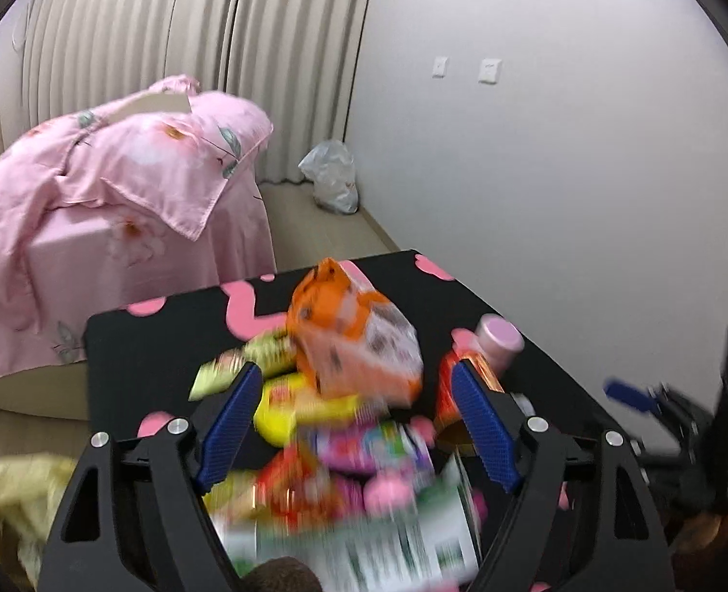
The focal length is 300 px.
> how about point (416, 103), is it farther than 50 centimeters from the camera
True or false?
true
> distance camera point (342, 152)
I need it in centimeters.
approximately 168 centimeters
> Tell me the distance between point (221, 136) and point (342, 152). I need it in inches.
approximately 58 inches
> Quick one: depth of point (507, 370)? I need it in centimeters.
approximately 35 centimeters
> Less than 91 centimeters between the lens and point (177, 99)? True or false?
true
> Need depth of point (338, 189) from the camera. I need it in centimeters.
approximately 170 centimeters
